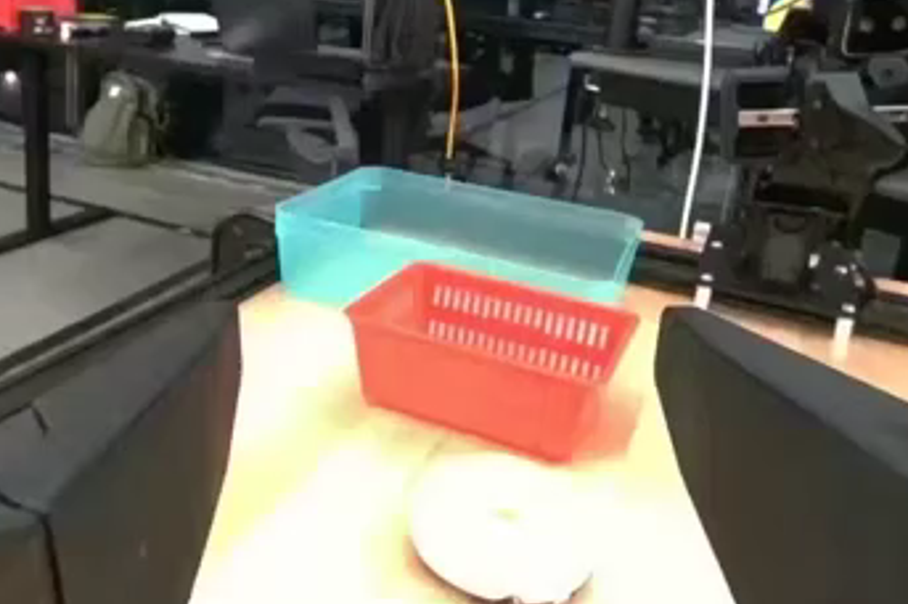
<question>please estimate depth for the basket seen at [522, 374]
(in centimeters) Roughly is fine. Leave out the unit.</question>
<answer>47</answer>
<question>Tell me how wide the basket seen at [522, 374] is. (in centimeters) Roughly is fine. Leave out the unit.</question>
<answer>14</answer>
